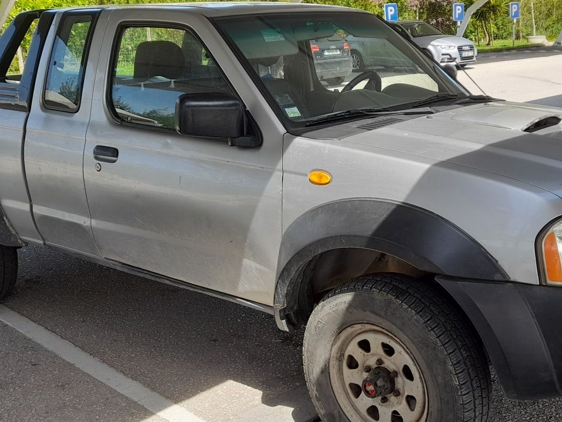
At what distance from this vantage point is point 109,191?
3881 mm

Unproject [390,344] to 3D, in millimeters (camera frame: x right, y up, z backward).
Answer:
(411, -499, -2956)

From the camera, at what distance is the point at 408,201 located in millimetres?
2841

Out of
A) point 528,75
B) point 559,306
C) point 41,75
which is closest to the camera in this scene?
point 559,306

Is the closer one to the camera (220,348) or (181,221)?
(181,221)

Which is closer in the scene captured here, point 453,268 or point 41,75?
point 453,268

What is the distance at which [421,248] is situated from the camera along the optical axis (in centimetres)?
275

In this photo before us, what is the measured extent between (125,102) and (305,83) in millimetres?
923

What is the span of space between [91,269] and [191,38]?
104 inches

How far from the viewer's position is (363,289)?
9.75 ft

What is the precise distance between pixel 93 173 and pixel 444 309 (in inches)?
77.3

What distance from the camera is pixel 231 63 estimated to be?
351 cm

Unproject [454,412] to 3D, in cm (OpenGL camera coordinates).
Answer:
(62, -71, -279)

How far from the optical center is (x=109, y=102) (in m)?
3.93

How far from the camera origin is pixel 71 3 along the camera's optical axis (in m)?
24.4

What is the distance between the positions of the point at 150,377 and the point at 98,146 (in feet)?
3.93

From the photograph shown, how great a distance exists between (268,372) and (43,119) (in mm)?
1792

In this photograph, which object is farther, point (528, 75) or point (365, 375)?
point (528, 75)

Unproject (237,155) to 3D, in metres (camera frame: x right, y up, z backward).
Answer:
(-0.19, 0.24, -3.39)

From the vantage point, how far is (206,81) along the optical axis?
3649 millimetres

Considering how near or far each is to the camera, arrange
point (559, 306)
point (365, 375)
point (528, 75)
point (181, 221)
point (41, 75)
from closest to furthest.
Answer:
point (559, 306) → point (365, 375) → point (181, 221) → point (41, 75) → point (528, 75)

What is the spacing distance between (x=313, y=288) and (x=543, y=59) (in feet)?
84.6

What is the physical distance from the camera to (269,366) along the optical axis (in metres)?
4.10
